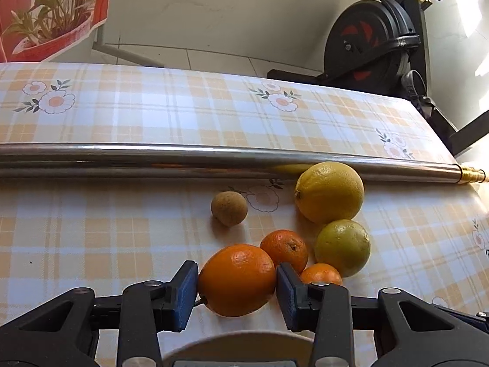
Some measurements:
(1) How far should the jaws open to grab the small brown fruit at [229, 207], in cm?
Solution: I'd say 2.9 cm.
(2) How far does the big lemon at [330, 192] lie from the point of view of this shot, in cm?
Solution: Roughly 26.1 cm from the viewpoint.
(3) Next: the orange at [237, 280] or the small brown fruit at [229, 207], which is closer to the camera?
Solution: Should be the orange.
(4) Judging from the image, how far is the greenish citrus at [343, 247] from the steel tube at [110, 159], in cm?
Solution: My estimate is 19.1 cm.
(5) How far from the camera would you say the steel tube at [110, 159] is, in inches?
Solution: Somewhere near 9.5 in.
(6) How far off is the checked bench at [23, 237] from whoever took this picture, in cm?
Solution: That's 20.1 cm.
